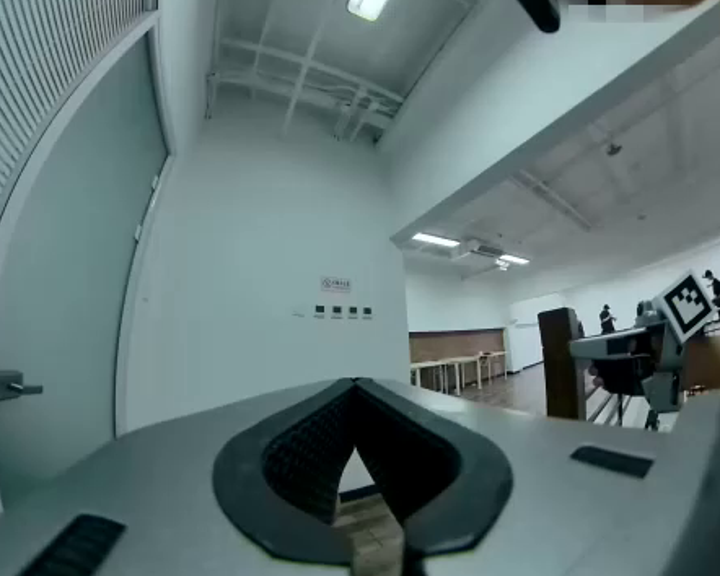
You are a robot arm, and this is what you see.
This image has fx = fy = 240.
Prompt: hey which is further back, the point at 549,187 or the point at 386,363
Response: It's the point at 549,187.

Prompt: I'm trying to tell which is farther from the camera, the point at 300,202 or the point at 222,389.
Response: The point at 300,202 is more distant.

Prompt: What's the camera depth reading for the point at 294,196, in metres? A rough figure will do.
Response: That's 1.9 m.

